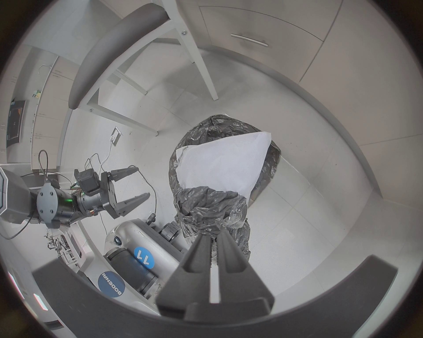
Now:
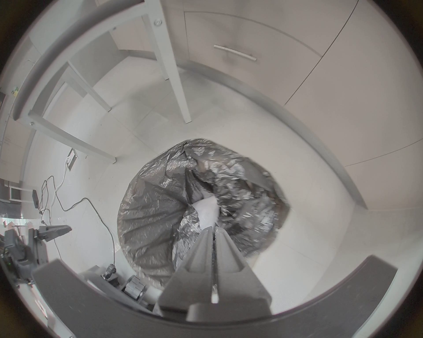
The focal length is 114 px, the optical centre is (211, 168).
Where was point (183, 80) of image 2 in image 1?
[209, 62]
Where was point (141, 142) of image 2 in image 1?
[178, 117]
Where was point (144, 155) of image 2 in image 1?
[182, 128]
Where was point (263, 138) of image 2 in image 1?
[281, 112]
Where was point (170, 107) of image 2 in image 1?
[200, 87]
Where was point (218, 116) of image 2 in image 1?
[241, 93]
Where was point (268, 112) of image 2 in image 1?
[287, 88]
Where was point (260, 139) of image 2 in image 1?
[279, 113]
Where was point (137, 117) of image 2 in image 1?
[172, 97]
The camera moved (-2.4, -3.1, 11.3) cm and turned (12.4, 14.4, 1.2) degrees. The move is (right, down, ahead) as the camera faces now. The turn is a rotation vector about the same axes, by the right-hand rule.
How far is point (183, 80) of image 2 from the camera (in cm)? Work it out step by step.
In image 1: (209, 62)
Lens distortion: too large to triangulate
Depth by eye: about 49.4 cm
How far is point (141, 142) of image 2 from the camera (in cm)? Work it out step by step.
In image 1: (178, 117)
Lens distortion: too large to triangulate
Depth by eye: about 42.3 cm
